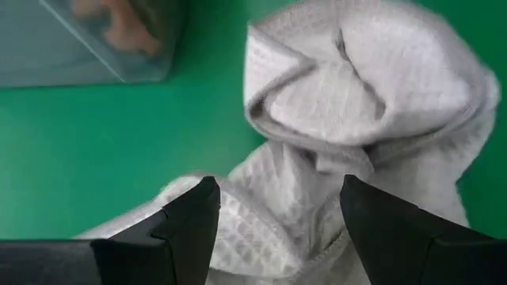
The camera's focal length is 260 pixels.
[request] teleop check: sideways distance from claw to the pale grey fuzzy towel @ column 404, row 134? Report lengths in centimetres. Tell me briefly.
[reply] 6 cm right.
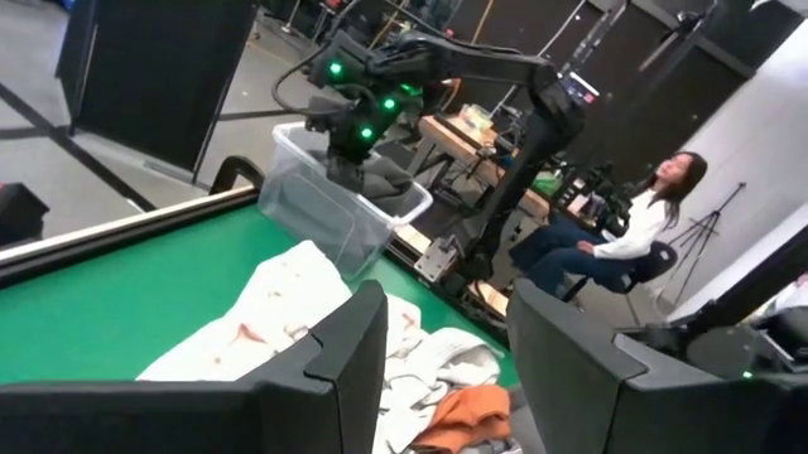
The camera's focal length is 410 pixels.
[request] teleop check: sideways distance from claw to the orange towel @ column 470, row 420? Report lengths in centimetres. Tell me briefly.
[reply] 6 cm right.
